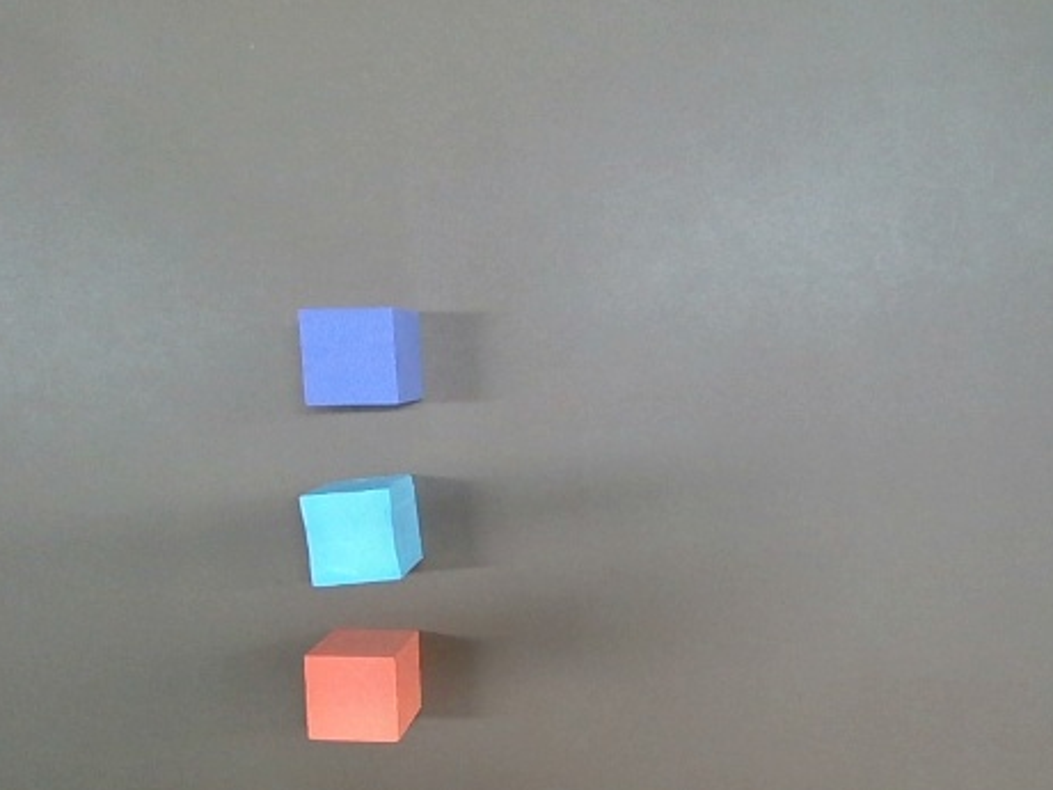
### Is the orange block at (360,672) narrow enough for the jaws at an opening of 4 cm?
No

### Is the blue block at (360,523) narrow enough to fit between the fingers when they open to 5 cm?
No

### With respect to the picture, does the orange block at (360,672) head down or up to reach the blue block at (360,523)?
Up

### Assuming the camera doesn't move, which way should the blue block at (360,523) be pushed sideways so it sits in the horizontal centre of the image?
Right

